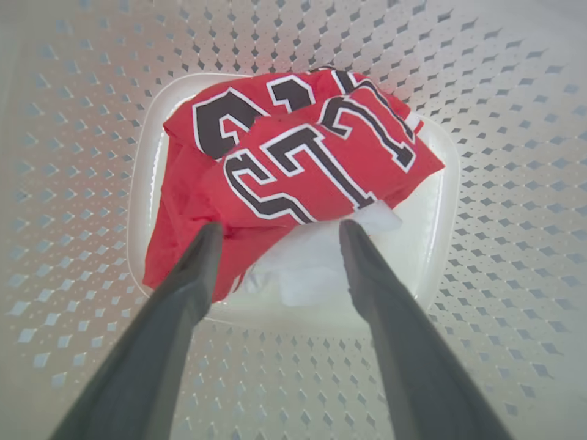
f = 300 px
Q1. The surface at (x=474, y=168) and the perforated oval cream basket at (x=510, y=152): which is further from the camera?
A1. the surface at (x=474, y=168)

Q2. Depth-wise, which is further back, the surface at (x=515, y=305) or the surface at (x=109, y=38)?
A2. the surface at (x=515, y=305)

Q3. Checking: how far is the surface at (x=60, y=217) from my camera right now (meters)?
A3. 0.152m

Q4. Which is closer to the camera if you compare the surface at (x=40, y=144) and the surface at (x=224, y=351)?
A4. the surface at (x=40, y=144)

